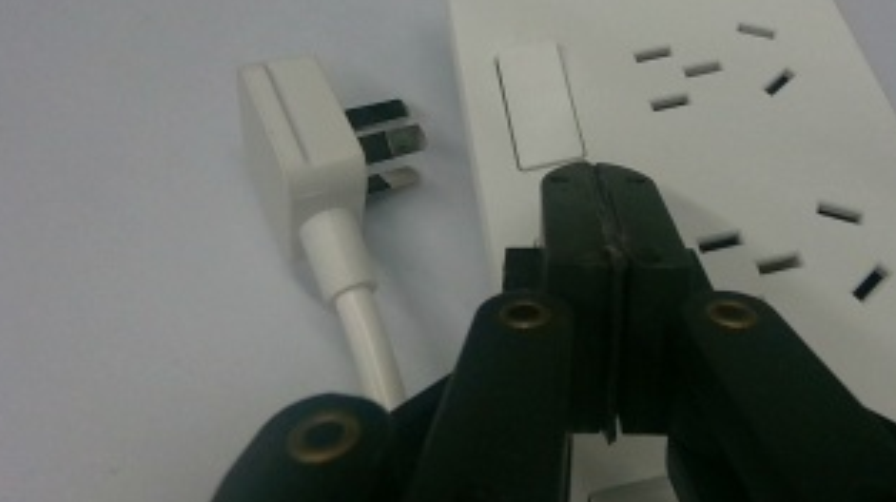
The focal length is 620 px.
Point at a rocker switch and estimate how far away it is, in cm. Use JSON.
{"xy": [540, 104], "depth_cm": 13.0}
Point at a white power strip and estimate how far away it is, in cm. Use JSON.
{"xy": [731, 166], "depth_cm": 12.2}
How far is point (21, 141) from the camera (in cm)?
16.6
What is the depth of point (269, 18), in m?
0.179
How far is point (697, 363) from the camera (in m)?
0.066
